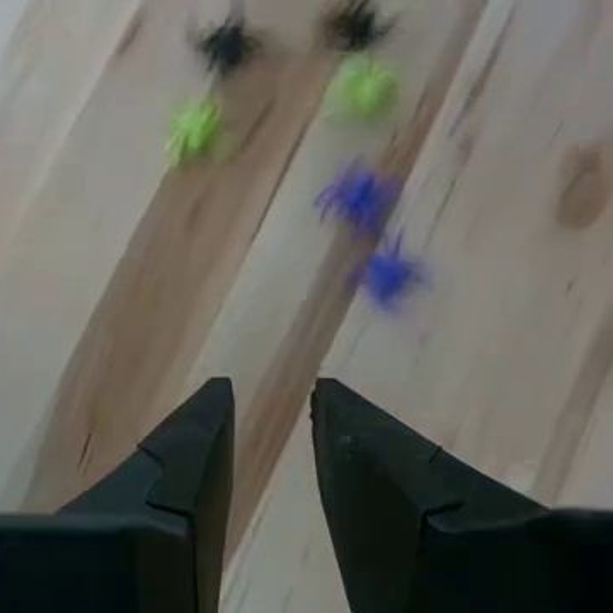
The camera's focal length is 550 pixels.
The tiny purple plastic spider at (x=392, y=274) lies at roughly 214 millimetres from the camera.
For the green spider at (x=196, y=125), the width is 19 millimetres.
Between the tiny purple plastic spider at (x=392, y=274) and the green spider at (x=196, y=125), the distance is 98 millimetres.
